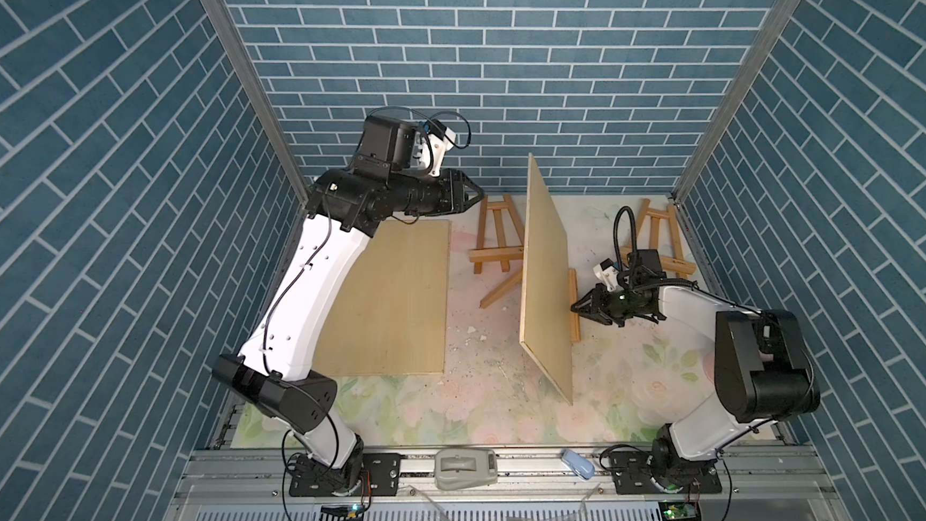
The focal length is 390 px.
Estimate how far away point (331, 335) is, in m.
0.935
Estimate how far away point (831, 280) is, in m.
0.740
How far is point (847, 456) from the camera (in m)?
0.708
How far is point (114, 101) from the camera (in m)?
0.608
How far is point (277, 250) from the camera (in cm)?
111.5
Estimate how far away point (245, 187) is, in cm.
96.3
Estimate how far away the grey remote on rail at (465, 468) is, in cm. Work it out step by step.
Edge pixels: (465, 447), (465, 488)
Real size ≈ 7.4 cm
Apparent size = 488 - 447 = 41 px
Depth = focal length * real size / apparent size = 390 * 7.4 / 41 = 70.4 cm
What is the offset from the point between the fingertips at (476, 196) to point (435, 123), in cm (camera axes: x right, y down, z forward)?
-6.4, -10.9, -6.3
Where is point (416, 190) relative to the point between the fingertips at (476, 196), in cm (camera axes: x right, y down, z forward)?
-8.5, 0.1, -11.6
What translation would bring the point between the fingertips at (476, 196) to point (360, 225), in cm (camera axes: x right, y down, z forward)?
-13.4, 5.2, -21.8
